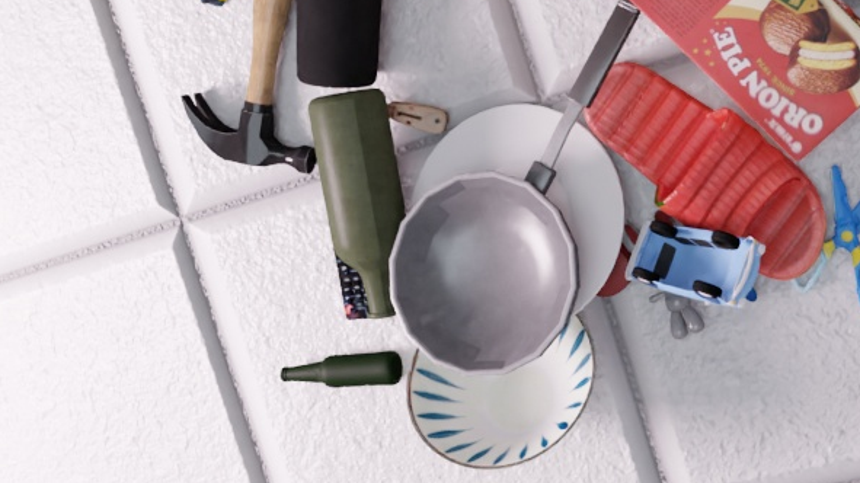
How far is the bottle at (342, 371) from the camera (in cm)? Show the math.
Edge pixels: (279, 374), (403, 366)
Actual span ≈ 12.0 cm
Apparent span = √((403 − 279)² + (374 − 366)²) = 124 px
Focal length ≈ 1340 px
Distance from the camera = focal length × actual span ÷ apparent span = 1340 × 12.0 ÷ 124 = 129.7 cm
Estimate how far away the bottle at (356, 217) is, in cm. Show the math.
Edge pixels: (343, 92), (385, 318)
Actual span ≈ 20.8 cm
Apparent span = √((385 − 343)² + (318 − 92)²) = 230 px
Distance from the camera = focal length × actual span ÷ apparent span = 1340 × 20.8 ÷ 230 = 121.2 cm
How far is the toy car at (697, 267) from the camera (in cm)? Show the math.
Edge pixels: (634, 250), (757, 277)
Actual span ≈ 10.4 cm
Apparent span = √((757 − 634)² + (277 − 250)²) = 126 px
Distance from the camera = focal length × actual span ÷ apparent span = 1340 × 10.4 ÷ 126 = 110.6 cm
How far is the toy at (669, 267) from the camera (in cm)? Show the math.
Edge pixels: (674, 221), (674, 337)
Actual span ≈ 10.3 cm
Apparent span = 337 − 221 = 116 px
Distance from the camera = focal length × actual span ÷ apparent span = 1340 × 10.3 ÷ 116 = 119.0 cm
